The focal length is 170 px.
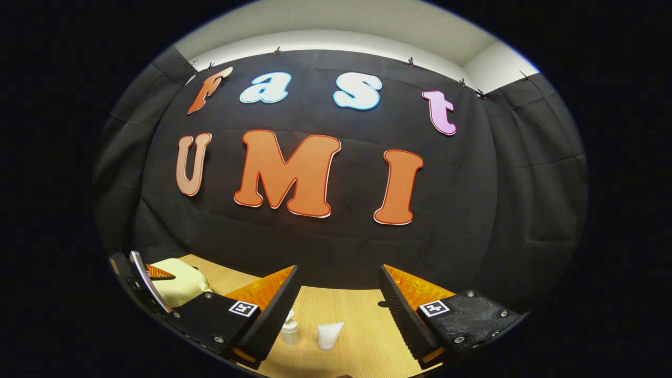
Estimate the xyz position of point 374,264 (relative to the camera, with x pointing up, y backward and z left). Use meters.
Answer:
(-0.331, -0.626, -0.151)

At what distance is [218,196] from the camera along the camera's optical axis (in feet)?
1.800

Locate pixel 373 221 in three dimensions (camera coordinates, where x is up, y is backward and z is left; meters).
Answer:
(-0.119, -0.607, -0.133)

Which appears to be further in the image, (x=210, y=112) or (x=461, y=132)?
(x=461, y=132)

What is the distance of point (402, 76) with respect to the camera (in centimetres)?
59.3

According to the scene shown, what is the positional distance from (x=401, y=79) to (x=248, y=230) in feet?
3.412

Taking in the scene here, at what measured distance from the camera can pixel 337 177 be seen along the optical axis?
0.583 metres

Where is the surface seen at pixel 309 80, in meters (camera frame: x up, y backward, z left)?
(0.564, -0.565, 0.122)

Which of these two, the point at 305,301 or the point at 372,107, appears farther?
the point at 372,107

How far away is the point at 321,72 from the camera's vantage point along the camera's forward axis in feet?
1.861

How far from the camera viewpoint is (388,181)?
1.985 ft

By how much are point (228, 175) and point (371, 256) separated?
67.4 centimetres

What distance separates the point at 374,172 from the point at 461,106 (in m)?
0.758

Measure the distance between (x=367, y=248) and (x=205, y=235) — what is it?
28.15 inches

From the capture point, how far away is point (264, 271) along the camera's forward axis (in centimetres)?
60.2

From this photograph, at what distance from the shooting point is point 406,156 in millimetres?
609

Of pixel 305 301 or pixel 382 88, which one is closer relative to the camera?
pixel 305 301

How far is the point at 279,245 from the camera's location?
0.589 m

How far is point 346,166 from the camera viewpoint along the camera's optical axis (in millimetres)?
585

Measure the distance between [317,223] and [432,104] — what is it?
825 millimetres

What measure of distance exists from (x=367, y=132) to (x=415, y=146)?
211 millimetres
